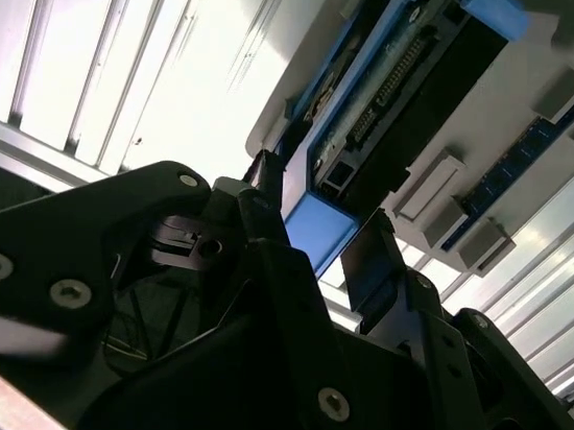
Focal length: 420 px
Tell which is farther away: point (313, 384) or the disk at pixel (409, 94).
Answer: the disk at pixel (409, 94)
From where the camera is, is point (26, 237) the more distant one compared to point (162, 128)? Reply YES or NO.
Answer: NO
At what distance from the camera does point (553, 425) appear?
Answer: 8.6 cm
Is point (498, 166) set back farther from the camera than point (459, 349)? Reply YES or NO.
Answer: YES
From this vantage point, how far off is point (8, 261)?
Answer: 6.3 cm
how far is point (553, 425) from the disk at pixel (409, 94) in real life
Answer: 9.1 cm
